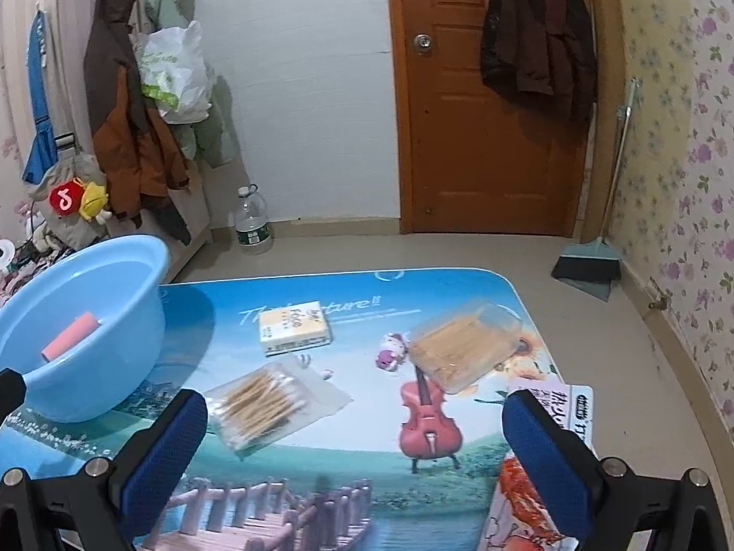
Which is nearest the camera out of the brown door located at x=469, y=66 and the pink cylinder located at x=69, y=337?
The pink cylinder.
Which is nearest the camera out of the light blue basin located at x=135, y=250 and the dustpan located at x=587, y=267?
The light blue basin.
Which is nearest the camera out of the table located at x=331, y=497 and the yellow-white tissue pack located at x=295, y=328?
The table.
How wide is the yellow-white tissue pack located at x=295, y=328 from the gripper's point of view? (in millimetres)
65mm.
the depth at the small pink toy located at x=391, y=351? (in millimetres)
295mm.
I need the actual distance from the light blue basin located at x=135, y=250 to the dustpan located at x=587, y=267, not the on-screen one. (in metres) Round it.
1.47m.
